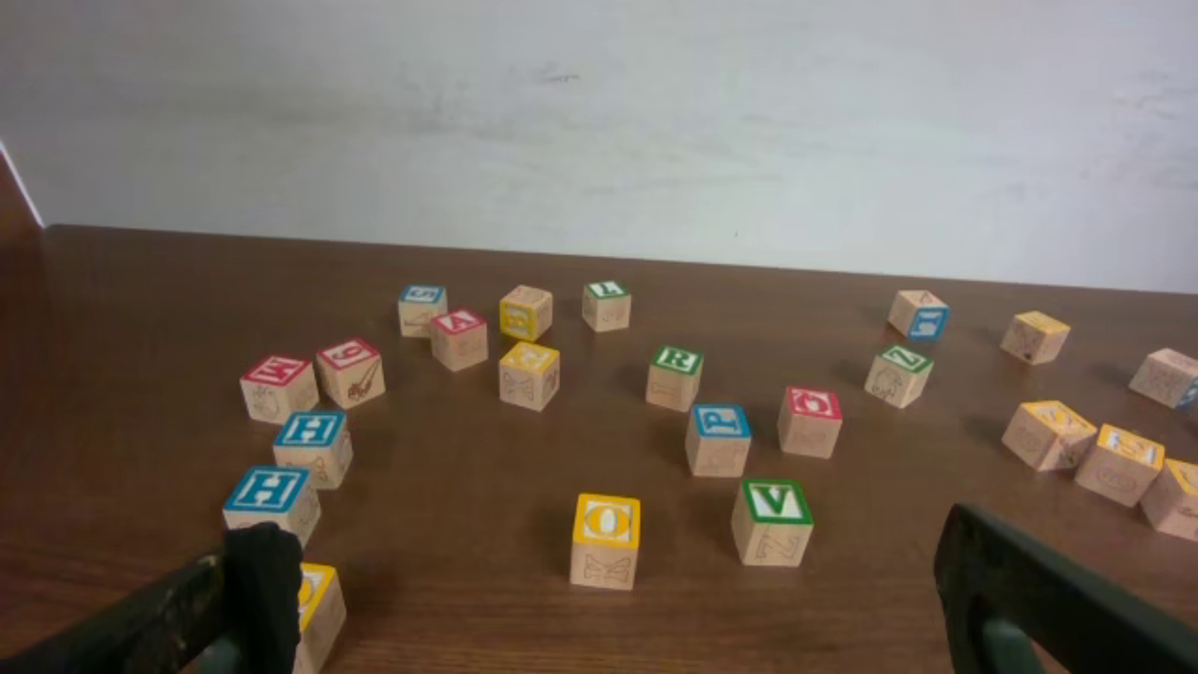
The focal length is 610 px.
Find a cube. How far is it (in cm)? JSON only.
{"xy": [281, 394], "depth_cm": 36.8}
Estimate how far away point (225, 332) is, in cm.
46.4
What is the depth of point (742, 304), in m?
0.56
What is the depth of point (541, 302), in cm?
47.1
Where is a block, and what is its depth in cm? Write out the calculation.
Location: (605, 549)
Endpoints: (601, 586), (611, 496)
Apparent size = sqrt((611 - 601)**2 + (586 - 496)**2) = 91 px
True size ~ 4.2 cm
Distance = focal length * true size / apparent size = 610 * 4.2 / 91 = 28.2 cm
